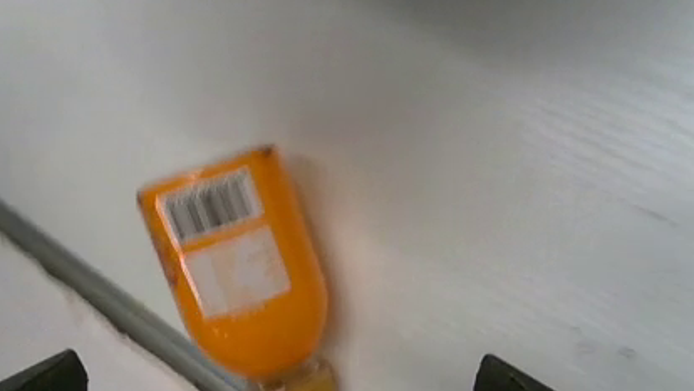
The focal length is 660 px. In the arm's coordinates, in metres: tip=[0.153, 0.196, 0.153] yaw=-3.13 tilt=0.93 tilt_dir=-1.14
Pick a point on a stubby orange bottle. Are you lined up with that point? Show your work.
Stubby orange bottle: pixel (228, 230)
Going straight down, the gripper lands at: (455, 318)
Error right in the picture ≈ -0.070 m
Error up in the picture ≈ 0.035 m
Picture right, in the arm's axes = (cos(yaw), sin(yaw)) = (cos(-3.13), sin(-3.13)) = (-1.000, -0.012)
Picture up, in the arm's axes = (-sin(yaw), cos(yaw)) = (0.012, -1.000)
Move = error right × picture right + error up × picture up = -0.070 × (-1.000, -0.012) + 0.035 × (0.012, -1.000) = (0.070, -0.034) m
Goal = tip + move = (0.153, 0.196) + (0.070, -0.034) = (0.223, 0.162) m
Length of the move = √(0.070² + (-0.034)²) = 0.078 m
Lined up (within 0.02 m)? 0.078 ≥ 0.02, so no
